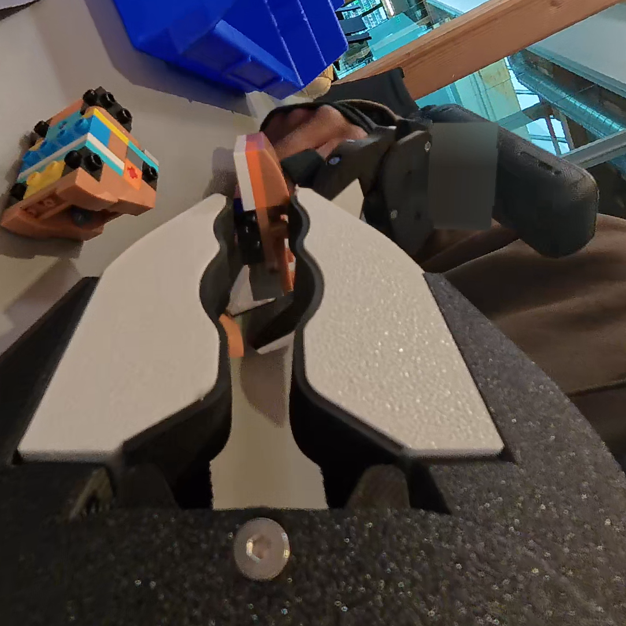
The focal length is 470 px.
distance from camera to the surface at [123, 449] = 7 cm
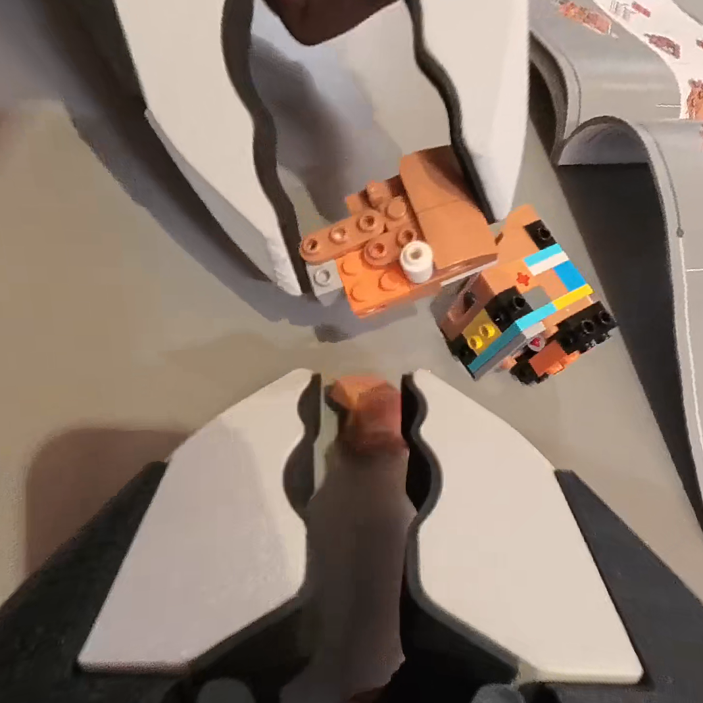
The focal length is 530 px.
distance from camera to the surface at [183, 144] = 13 cm
